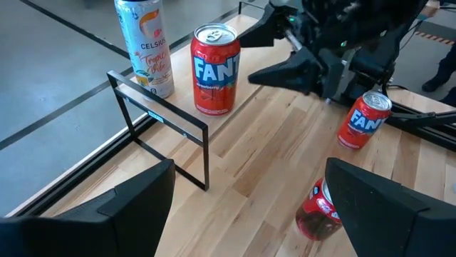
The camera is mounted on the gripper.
Distance, please: fingertips to the red cola can at x=318, y=223. [inches] Write numbers in words. twelve inches
What move in the plane at right angles to the fingers makes the tool tip face the taller white can at x=140, y=13 head-on (inches)? Write numbers in words. left by five inches / up by four inches
Still short of the taller white can at x=140, y=13 after the jaws advance 20 inches straight ahead? (yes/no) no
